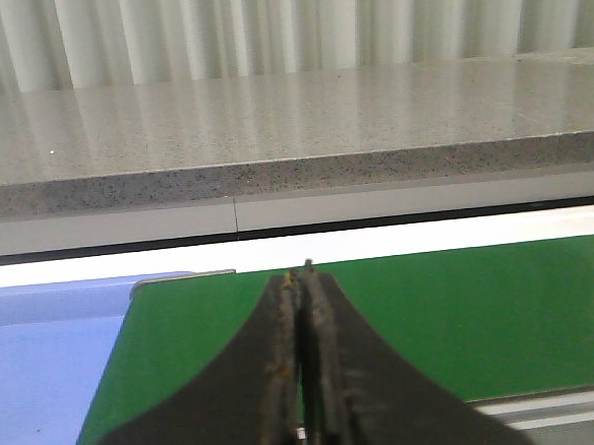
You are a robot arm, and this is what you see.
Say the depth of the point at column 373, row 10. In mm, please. The depth is 1034 mm.
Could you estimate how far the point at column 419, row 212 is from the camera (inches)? About 23.8 in.
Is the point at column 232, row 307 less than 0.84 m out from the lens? Yes
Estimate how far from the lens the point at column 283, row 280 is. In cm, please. Approximately 11.7 cm.
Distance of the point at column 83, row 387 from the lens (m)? Roughly 0.379 m from the viewpoint.
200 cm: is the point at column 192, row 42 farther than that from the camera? No
